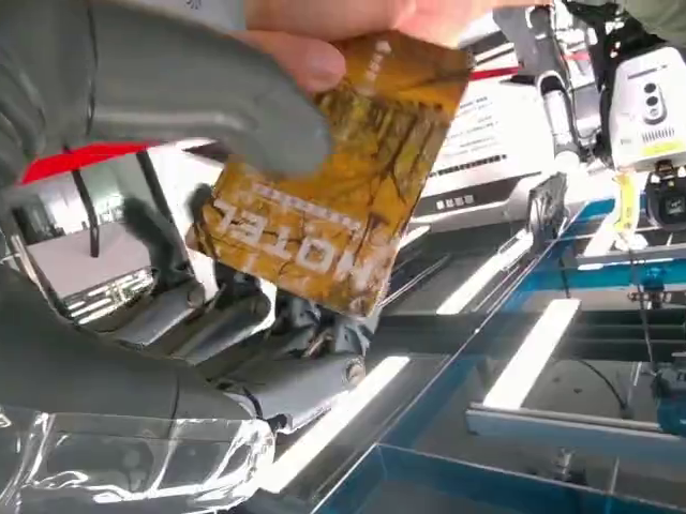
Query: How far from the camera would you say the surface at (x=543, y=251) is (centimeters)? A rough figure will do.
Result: 450 centimeters
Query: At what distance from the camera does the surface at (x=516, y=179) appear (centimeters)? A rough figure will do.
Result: 604 centimeters
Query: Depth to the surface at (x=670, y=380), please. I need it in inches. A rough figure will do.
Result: 68 inches
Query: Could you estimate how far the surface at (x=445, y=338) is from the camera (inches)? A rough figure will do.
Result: 143 inches
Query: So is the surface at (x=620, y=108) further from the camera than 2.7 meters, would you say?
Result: No
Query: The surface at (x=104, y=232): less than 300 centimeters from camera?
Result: Yes
